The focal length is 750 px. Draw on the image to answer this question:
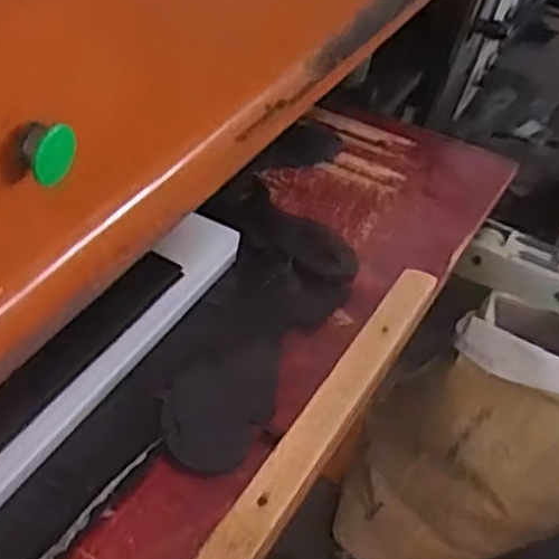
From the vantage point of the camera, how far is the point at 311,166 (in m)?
0.931

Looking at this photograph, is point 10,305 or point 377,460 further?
point 377,460

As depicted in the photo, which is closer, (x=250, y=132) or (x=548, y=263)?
(x=250, y=132)

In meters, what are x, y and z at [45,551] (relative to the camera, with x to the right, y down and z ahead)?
(-0.167, 0.195, 0.501)

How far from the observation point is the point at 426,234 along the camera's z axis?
0.871 m

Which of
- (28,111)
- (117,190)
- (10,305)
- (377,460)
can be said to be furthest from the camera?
(377,460)

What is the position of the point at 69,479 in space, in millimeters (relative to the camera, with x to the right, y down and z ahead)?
(-160, 152, 543)

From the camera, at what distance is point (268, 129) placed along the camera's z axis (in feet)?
2.554

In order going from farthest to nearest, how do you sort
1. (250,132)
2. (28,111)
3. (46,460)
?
(250,132) > (46,460) > (28,111)

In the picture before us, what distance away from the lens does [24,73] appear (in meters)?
0.429

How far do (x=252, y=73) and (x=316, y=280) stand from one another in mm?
210

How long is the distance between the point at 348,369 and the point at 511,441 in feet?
2.139

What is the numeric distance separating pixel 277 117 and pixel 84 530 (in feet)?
1.510

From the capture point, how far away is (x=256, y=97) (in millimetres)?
772

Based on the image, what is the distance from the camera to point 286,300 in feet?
2.446

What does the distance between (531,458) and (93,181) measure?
36.02 inches

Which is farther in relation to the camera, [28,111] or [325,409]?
[325,409]

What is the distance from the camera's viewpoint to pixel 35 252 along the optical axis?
522 millimetres

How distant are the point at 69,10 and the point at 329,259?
1.340 feet

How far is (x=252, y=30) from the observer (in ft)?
2.338

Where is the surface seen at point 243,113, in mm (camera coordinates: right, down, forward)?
(-39, -156, 745)

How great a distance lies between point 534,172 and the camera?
230.1 centimetres

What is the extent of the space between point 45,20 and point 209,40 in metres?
0.238
